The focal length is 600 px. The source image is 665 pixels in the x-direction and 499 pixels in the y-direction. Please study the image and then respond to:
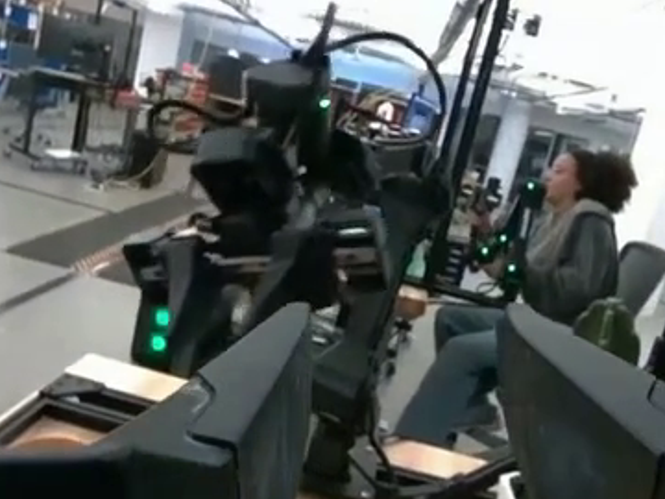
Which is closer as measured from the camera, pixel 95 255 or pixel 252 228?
pixel 252 228

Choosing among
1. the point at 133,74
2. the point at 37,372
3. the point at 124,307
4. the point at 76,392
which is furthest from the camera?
the point at 133,74

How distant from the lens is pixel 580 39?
15.399 ft

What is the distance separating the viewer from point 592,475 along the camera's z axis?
0.232ft

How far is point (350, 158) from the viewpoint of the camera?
42.4 centimetres

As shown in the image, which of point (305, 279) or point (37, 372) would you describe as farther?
point (37, 372)

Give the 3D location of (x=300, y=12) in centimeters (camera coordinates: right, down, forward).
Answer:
(-28.9, -214.4, 534.5)

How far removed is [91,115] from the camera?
5.748 metres

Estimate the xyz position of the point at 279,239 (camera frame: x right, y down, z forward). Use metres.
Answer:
(-0.034, -0.007, 0.397)

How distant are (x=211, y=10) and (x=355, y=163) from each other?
5534 millimetres

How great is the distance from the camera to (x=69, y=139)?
18.994 ft

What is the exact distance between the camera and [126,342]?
9.750 feet

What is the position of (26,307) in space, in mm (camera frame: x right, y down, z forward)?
(-1536, 291, 3091)

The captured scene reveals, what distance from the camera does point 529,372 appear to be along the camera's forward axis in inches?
3.43

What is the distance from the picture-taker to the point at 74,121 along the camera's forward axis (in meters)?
5.766

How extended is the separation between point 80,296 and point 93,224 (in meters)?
1.370

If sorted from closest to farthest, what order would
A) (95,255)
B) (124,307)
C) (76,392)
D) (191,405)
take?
1. (191,405)
2. (76,392)
3. (124,307)
4. (95,255)

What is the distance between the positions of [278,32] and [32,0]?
2277mm

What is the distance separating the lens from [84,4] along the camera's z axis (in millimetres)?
5522

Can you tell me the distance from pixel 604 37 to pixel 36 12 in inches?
197.64

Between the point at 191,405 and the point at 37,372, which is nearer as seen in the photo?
the point at 191,405

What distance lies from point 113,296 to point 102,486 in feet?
11.999

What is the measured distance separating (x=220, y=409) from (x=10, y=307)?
133.23 inches
